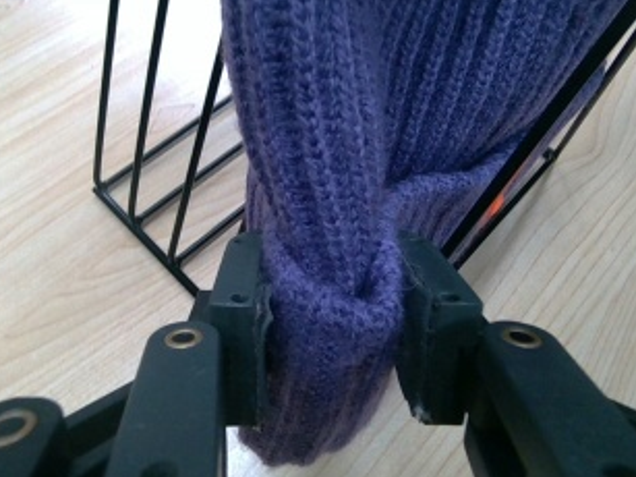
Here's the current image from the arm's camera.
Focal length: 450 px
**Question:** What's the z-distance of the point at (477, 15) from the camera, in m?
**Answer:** 0.114 m.

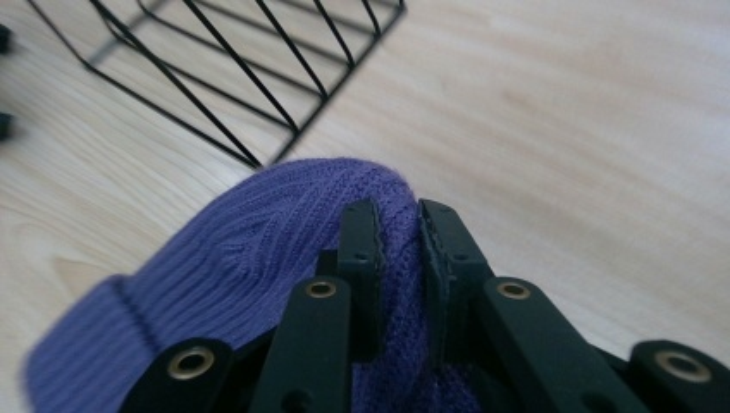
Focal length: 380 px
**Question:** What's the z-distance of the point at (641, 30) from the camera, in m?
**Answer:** 0.235 m.

